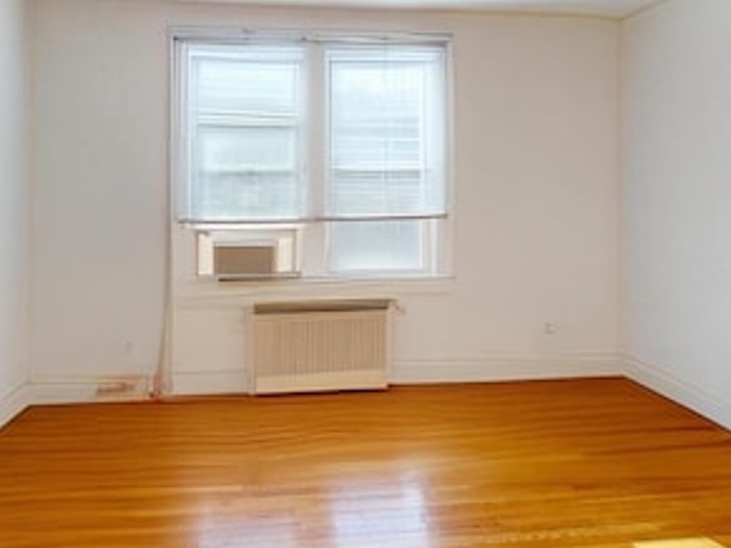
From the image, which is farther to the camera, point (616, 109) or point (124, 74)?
point (616, 109)

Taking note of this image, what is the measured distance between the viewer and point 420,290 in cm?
497

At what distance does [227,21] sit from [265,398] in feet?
8.26

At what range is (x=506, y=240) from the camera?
5.09 metres

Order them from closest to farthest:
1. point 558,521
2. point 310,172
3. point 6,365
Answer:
point 558,521
point 6,365
point 310,172

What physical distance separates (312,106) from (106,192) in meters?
1.50

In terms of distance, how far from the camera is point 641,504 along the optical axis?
10.6 feet

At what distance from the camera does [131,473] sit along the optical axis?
3341 millimetres

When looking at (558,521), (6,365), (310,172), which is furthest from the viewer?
(310,172)

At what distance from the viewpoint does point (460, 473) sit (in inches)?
137

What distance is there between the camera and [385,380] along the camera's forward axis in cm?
485

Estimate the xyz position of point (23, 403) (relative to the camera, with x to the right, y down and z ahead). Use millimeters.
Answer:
(-2192, 822, 4295)

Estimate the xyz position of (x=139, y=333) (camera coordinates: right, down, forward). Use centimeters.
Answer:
(-152, 39, 452)

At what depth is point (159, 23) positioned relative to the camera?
4.37 m

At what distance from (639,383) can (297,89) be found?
3.13 m

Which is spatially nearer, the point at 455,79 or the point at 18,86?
the point at 18,86

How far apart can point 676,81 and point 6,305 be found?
171 inches

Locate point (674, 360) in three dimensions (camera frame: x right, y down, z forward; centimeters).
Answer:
(196, 54, 475)

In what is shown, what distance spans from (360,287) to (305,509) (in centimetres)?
206

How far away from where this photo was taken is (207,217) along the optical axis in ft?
15.0

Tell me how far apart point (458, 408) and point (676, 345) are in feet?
4.84

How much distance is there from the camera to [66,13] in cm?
425

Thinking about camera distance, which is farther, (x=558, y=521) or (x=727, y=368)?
(x=727, y=368)
